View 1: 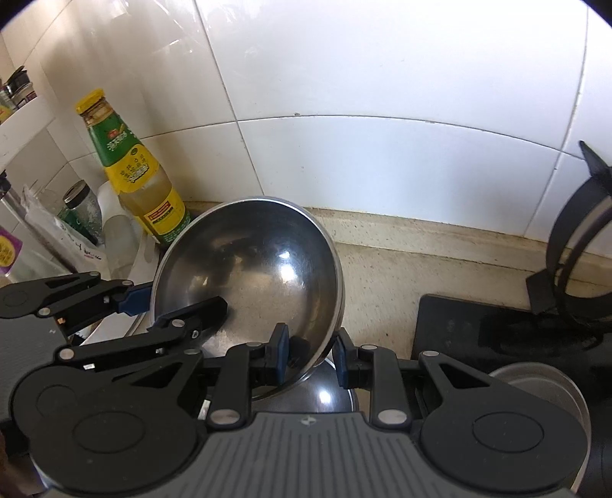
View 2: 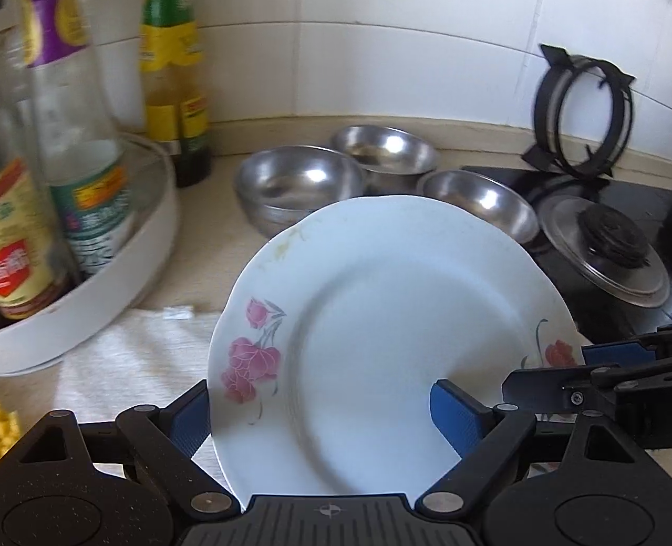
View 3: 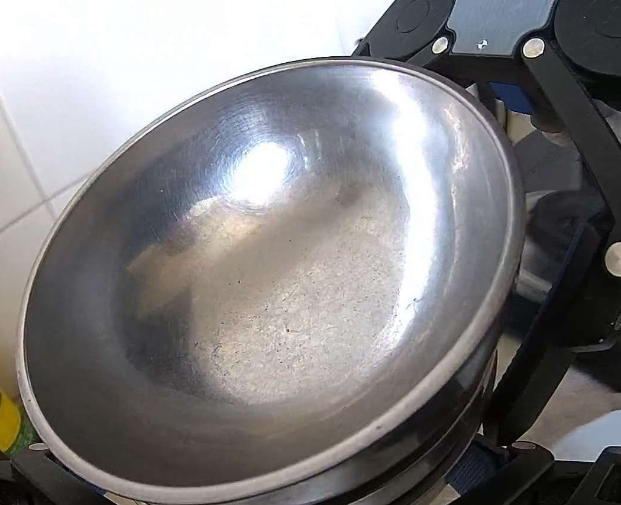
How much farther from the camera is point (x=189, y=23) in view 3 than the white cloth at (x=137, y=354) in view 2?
7.0 inches
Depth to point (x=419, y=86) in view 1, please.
7.3 inches
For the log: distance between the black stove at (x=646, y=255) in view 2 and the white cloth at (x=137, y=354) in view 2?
20.0 inches
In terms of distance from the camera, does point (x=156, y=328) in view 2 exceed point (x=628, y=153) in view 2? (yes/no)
no
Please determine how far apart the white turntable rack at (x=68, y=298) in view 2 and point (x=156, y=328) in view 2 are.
2.7 inches
